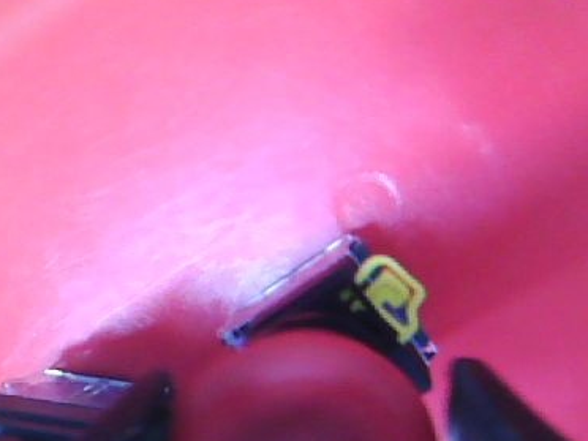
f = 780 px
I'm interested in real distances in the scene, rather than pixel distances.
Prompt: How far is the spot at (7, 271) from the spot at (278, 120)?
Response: 77 mm

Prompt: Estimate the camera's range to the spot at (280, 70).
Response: 182 mm

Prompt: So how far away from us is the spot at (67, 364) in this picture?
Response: 192 mm

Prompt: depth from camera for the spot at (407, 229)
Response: 177 mm

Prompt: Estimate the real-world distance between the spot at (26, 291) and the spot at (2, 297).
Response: 6 mm

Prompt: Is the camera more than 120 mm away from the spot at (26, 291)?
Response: yes

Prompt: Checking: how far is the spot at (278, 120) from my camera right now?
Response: 182 mm

